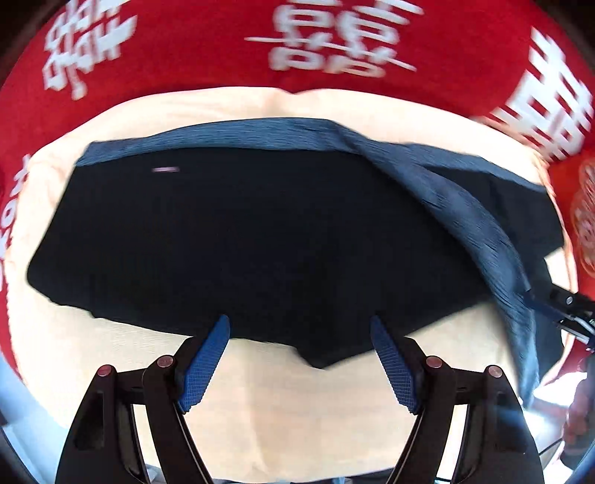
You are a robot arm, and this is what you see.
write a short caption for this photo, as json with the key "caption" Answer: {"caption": "gripper fingers facing a dark garment on a cream surface"}
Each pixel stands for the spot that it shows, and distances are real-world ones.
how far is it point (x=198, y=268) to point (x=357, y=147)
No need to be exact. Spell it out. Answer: One hundred seventy-one millimetres.
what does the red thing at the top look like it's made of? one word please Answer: fabric
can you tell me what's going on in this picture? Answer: a dark piece of clothing with a blue band is laid out on a cream surface, with red fabric covered in white characters behind it. two black gripper fingers with blue pads reach in from the bottom. part of another gripper shows at the right edge.
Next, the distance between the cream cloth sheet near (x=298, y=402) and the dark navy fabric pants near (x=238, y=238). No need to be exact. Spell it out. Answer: One hundred forty-two millimetres.
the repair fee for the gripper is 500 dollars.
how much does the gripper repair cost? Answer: the repair costs 500 dollars.
